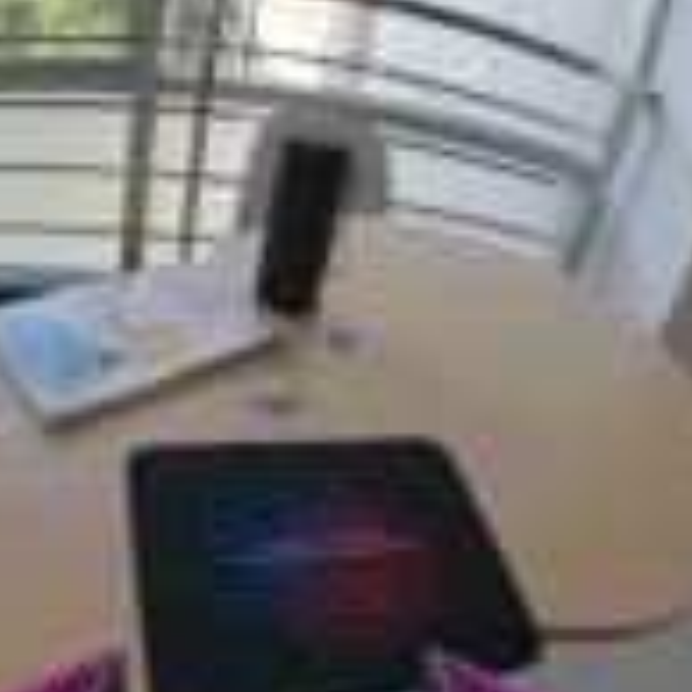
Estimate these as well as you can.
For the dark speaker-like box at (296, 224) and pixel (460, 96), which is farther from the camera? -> I think pixel (460, 96).
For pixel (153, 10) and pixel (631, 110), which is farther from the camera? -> I think pixel (631, 110).
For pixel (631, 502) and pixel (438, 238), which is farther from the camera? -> I think pixel (438, 238).
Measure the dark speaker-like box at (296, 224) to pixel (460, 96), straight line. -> 1.31 metres
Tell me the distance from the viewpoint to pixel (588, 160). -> I'd estimate 2.02 metres.
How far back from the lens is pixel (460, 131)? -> Pixel (460, 131) sits about 1.90 metres away.
